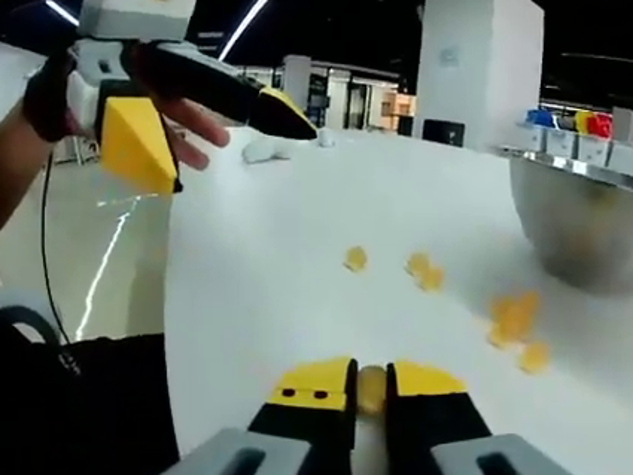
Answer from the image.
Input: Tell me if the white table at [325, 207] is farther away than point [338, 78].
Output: no
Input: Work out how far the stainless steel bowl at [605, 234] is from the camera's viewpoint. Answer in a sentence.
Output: Relative to the camera, the stainless steel bowl at [605, 234] sits at a depth of 0.118 metres.
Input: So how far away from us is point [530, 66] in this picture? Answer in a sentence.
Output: Relative to the camera, point [530, 66] sits at a depth of 2.394 metres.
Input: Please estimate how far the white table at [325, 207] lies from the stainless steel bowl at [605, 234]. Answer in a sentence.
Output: The estimated distance from the stainless steel bowl at [605, 234] to the white table at [325, 207] is 0.277 metres.
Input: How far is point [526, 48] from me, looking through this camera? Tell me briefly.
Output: The picture puts point [526, 48] at a depth of 2.289 metres.
